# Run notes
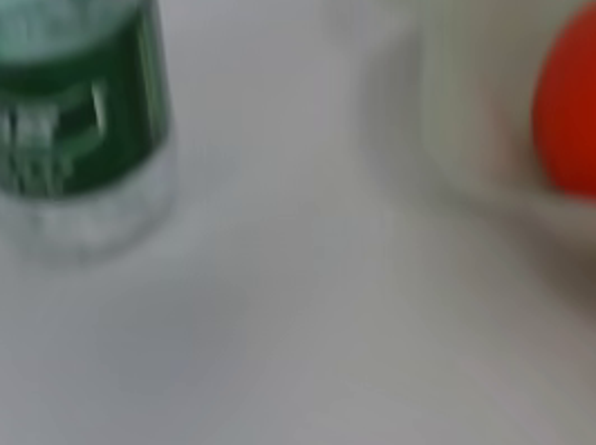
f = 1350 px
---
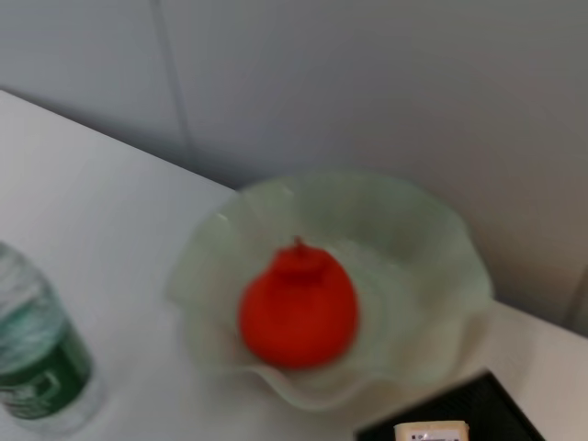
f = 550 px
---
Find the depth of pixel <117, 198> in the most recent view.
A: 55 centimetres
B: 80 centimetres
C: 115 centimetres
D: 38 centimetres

A

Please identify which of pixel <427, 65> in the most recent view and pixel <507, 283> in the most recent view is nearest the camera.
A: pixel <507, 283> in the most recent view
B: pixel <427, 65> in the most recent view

B

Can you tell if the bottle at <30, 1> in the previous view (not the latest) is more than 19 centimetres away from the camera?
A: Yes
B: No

A

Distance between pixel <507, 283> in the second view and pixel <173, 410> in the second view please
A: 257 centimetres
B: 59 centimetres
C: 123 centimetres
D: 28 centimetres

D

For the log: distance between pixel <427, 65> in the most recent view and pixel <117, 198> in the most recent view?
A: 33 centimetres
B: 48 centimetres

A

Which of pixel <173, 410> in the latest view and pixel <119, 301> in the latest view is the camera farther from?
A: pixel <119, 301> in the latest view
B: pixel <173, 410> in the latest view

A

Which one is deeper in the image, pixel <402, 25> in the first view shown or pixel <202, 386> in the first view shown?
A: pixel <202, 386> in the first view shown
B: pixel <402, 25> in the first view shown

B

